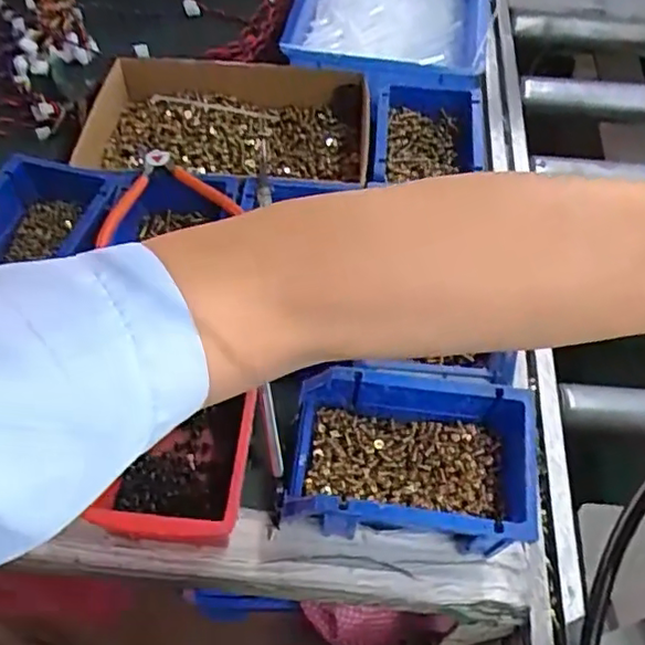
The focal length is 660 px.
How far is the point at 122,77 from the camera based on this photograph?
680 mm

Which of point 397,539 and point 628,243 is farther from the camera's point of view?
point 397,539

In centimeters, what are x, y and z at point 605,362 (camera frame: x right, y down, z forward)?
(25.0, 3.6, 57.9)

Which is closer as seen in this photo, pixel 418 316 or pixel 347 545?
pixel 418 316

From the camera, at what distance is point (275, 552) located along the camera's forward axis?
1.490 ft

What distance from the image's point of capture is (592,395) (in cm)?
58.2

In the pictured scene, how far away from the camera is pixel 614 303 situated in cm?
21.7

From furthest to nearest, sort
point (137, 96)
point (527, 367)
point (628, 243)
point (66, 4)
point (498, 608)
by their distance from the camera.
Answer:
point (66, 4)
point (137, 96)
point (527, 367)
point (498, 608)
point (628, 243)

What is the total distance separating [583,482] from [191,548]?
1.104 ft

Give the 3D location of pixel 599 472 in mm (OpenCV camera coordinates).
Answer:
(239, 129, 568)

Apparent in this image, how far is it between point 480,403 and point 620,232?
11.03 inches

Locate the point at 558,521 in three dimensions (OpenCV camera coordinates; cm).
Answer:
(18.0, 15.2, 50.1)

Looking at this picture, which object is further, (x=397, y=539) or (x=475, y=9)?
(x=475, y=9)

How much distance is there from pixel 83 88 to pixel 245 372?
1.921ft

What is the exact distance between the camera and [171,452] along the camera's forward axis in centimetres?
48.7

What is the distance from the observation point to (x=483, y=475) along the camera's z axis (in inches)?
17.87

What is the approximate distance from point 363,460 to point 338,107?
1.232ft

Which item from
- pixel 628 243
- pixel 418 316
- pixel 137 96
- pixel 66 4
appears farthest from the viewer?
pixel 66 4

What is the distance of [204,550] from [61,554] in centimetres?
9.5

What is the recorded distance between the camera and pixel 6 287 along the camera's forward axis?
22.3cm

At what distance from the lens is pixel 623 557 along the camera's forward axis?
37.9cm

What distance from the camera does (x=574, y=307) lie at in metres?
0.22

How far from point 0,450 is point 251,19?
0.75 metres
